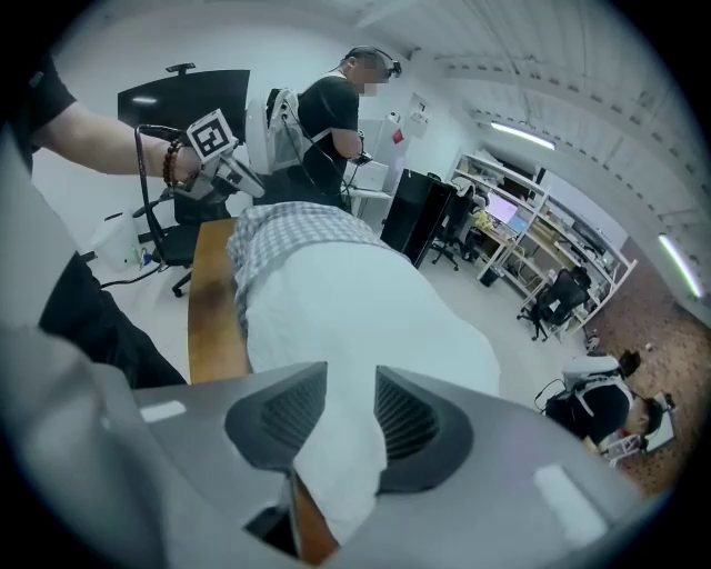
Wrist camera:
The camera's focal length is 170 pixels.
Operator: Could you check if the spot at (481,276) is closer to the camera than 4.7 m?
Robot: yes
Operator: how much deeper in the frame is the spot at (398,201) than the spot at (438,183)
[metres] Leave out the unit.
Robot: 0.26
Operator: I'd like the distance from the camera to the spot at (381,180). [metres] Leave out the unit.
Robot: 1.38
